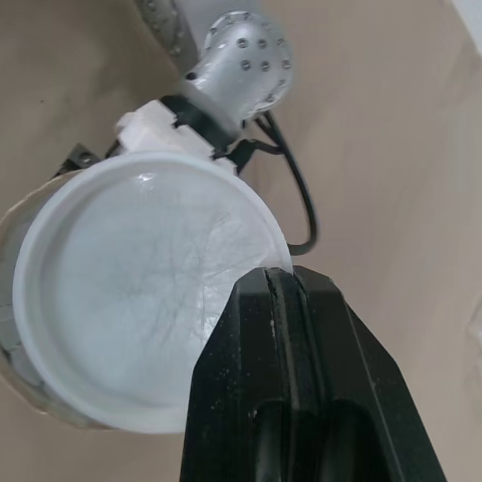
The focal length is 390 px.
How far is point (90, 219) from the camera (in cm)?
9.8
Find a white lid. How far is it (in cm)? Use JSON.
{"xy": [135, 255], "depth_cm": 10.4}
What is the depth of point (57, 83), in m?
0.229
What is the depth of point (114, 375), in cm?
10.0
